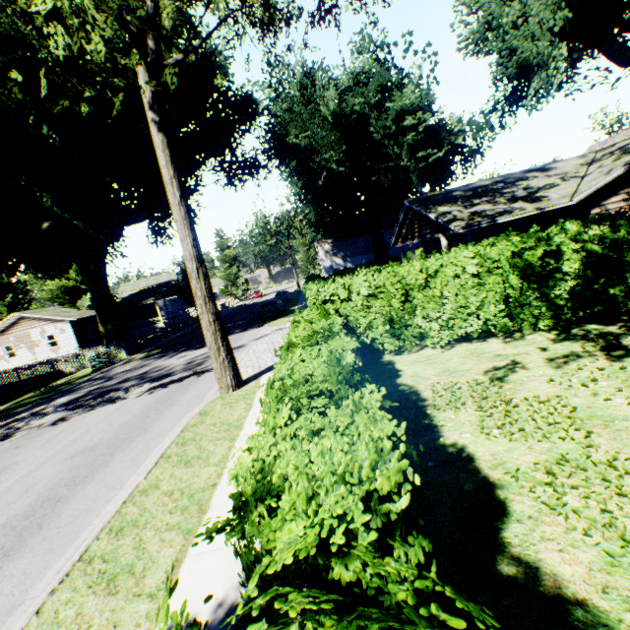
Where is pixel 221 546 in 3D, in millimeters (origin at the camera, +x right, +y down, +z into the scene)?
(-1320, 3289, 4469)

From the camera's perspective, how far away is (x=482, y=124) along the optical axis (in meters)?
36.0

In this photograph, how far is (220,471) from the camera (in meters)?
6.34

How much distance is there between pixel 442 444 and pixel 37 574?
22.7 ft

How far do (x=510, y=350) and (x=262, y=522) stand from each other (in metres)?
8.85

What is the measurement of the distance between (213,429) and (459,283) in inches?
321

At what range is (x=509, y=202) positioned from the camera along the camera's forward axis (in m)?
13.5

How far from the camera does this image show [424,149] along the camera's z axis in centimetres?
3422

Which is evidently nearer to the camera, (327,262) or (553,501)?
(553,501)

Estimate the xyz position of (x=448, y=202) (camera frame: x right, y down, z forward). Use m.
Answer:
(6.54, -5.52, 15.44)

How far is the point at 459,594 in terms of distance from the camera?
1408 mm

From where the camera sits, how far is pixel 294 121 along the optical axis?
33.5m

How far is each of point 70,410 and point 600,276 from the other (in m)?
20.4

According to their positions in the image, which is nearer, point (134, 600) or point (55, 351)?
point (134, 600)

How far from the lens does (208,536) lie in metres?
2.06

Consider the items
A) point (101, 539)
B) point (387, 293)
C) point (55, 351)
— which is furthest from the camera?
point (55, 351)

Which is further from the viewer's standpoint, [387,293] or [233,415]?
[387,293]

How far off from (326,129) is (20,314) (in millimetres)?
38642

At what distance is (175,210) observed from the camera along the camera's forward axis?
33.9ft

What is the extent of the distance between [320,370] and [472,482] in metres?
2.76

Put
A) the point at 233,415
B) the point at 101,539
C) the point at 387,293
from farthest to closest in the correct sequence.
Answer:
the point at 387,293, the point at 233,415, the point at 101,539

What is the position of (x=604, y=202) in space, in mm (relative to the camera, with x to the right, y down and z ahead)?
(11641, -4526, 12648)

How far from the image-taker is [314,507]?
194cm
